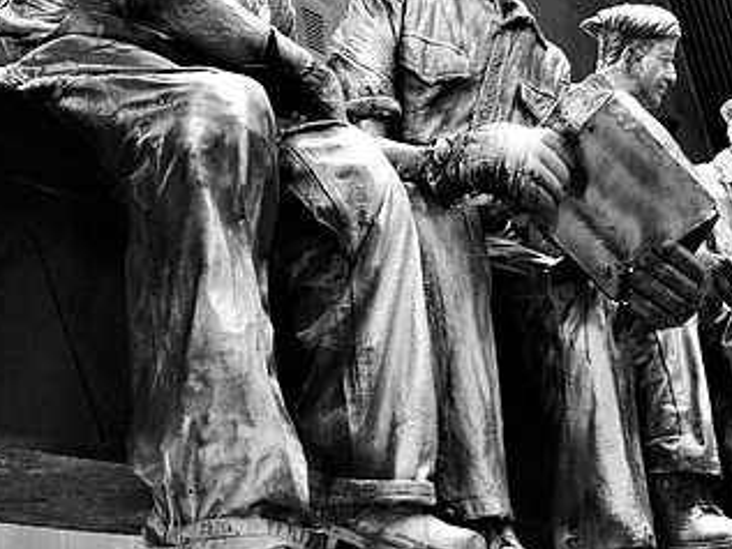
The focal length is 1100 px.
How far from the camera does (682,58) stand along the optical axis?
12479mm

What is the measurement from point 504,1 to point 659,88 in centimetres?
56

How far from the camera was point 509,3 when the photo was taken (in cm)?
324

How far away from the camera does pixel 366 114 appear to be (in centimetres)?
280

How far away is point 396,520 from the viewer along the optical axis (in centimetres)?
186

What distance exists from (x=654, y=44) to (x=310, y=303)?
1.73 m

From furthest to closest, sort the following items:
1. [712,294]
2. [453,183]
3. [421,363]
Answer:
1. [712,294]
2. [453,183]
3. [421,363]

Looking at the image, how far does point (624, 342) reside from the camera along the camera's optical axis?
276 cm

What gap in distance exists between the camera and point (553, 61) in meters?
3.23

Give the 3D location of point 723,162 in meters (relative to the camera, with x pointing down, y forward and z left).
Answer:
(-0.46, 4.46, -1.49)

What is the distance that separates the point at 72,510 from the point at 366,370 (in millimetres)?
546

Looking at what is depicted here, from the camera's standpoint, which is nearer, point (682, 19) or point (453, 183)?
point (453, 183)

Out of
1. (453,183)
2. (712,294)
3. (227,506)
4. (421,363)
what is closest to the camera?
(227,506)

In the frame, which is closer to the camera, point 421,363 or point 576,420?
point 421,363

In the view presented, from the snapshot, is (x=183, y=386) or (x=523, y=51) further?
(x=523, y=51)

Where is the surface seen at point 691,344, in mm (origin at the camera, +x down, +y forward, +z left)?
(202, 3091, -929)

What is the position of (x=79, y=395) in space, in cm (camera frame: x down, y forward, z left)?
(21, 197, 49)

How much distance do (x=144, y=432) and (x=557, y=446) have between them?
44.3 inches

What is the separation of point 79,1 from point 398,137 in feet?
3.23

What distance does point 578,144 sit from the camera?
2.35 metres

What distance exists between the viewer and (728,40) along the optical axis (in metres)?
14.5

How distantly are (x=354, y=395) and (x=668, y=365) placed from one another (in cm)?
129

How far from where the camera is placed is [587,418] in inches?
100
